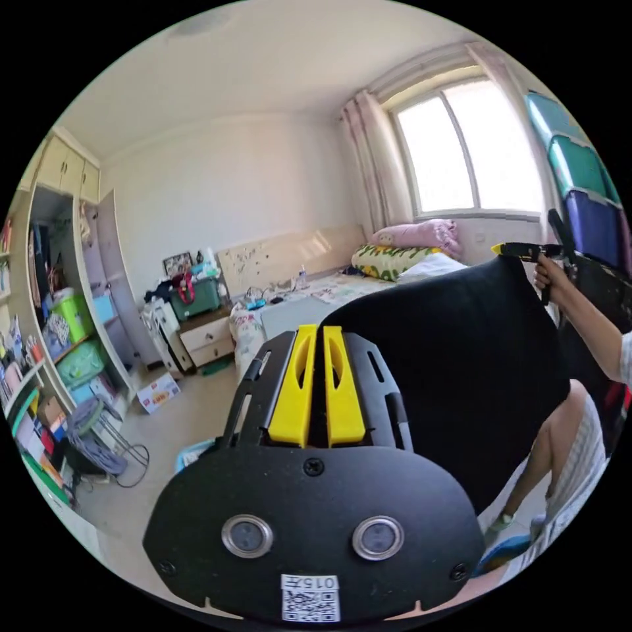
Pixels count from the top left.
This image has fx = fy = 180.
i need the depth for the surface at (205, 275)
Approx. 1.533 metres.
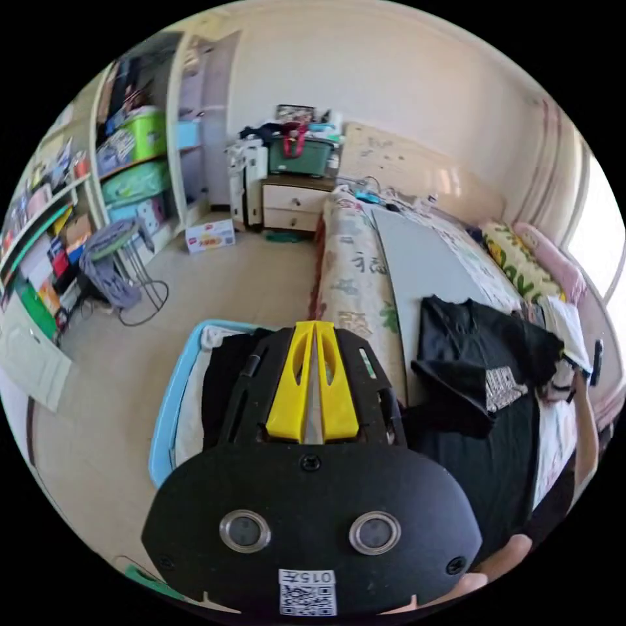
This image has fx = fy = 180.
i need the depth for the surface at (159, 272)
Approx. 1.070 metres.
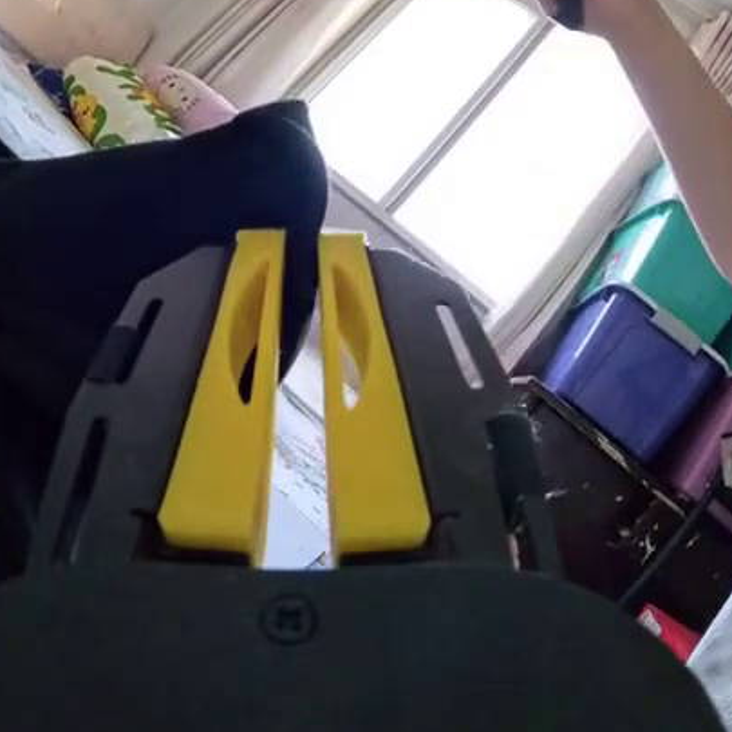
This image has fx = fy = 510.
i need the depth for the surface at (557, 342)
Approx. 1.660 metres.
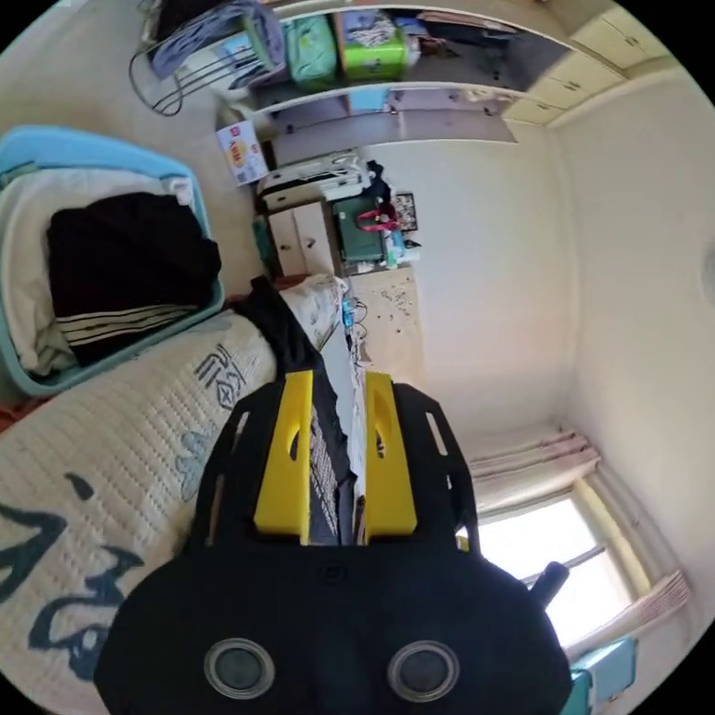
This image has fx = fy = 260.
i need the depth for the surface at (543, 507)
Approx. 1.936 metres.
